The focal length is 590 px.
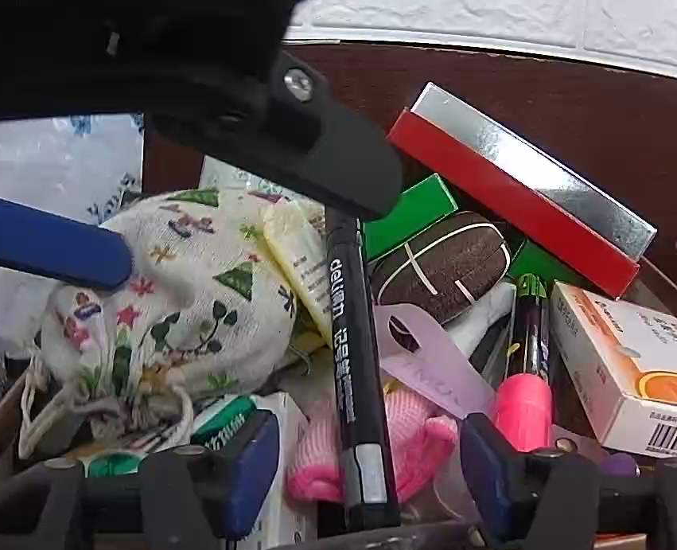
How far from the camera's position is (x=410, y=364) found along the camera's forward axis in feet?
0.69

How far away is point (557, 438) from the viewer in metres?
0.17

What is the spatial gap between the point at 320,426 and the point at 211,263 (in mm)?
63

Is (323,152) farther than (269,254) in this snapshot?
No

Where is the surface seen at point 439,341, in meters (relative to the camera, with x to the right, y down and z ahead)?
(0.037, 0.024, 0.216)

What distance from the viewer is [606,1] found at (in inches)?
14.74

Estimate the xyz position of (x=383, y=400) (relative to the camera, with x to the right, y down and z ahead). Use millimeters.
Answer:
(14, 40, 186)

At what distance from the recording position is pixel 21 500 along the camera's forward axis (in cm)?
7.8

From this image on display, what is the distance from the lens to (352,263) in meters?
0.22

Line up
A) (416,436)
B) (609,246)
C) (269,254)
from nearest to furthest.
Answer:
(416,436) < (269,254) < (609,246)

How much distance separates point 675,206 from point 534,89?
0.13 metres

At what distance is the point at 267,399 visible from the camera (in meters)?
0.19

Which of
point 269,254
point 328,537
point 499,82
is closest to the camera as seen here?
point 328,537

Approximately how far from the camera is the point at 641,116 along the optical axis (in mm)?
359

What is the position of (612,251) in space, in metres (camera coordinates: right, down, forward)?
(0.124, -0.011, 0.250)

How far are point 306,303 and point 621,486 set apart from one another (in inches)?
5.70

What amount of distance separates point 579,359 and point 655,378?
0.03 meters

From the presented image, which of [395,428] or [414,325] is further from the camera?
[414,325]

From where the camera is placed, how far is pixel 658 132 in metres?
0.36

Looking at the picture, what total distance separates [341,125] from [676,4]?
0.41 meters

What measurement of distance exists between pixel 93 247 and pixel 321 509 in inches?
4.17

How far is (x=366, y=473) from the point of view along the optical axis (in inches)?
6.53

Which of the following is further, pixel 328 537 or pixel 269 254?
pixel 269 254
